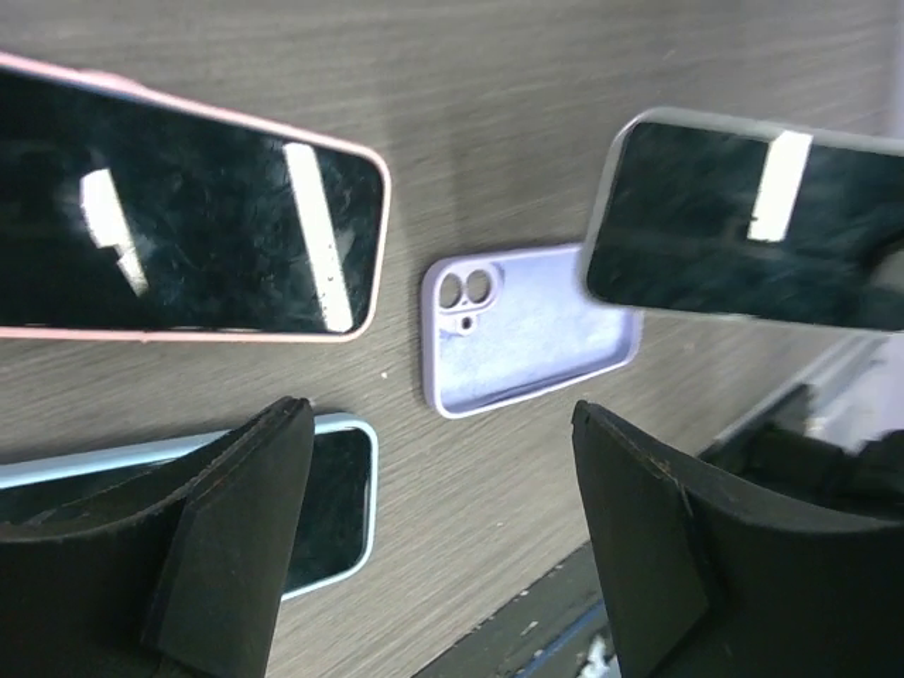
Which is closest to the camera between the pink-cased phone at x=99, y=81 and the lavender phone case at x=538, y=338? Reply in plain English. Of the lavender phone case at x=538, y=338 and the pink-cased phone at x=99, y=81, the one nearer the lens is the pink-cased phone.
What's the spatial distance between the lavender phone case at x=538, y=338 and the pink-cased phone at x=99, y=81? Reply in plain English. From the lavender phone case at x=538, y=338 to the pink-cased phone at x=99, y=81 it is 8.6 inches.
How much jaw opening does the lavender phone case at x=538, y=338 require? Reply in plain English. For the lavender phone case at x=538, y=338, the width is 3.1 inches.
